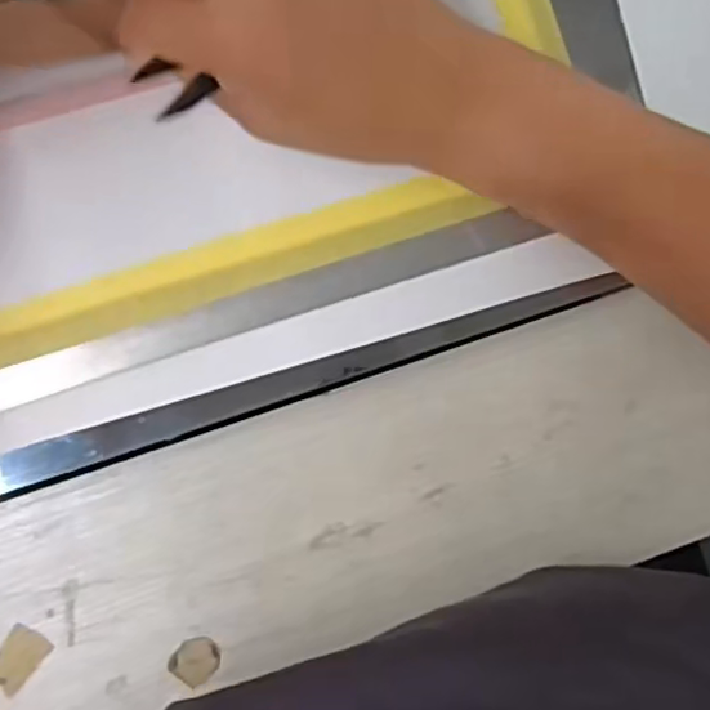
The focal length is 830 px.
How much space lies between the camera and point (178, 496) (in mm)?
356

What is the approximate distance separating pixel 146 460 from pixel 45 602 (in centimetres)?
6.8

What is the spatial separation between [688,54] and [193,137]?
222 mm

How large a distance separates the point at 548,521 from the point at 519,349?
0.242ft

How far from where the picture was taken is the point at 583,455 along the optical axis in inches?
14.07

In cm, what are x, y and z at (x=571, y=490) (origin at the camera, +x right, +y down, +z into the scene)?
(9.4, 5.7, 35.6)

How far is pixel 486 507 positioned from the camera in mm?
355

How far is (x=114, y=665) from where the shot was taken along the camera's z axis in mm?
350

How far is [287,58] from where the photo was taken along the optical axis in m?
0.268

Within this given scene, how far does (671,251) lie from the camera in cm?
29.2

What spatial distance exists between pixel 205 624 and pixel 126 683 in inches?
1.46

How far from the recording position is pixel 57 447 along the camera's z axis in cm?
34.4

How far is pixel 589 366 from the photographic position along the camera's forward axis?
357 millimetres

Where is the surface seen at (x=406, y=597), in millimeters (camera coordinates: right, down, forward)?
(23, 100, 354)

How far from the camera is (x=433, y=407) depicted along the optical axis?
0.357 metres

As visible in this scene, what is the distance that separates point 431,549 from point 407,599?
0.074ft

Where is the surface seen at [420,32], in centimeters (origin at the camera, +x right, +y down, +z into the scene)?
(2.3, -10.8, 26.8)
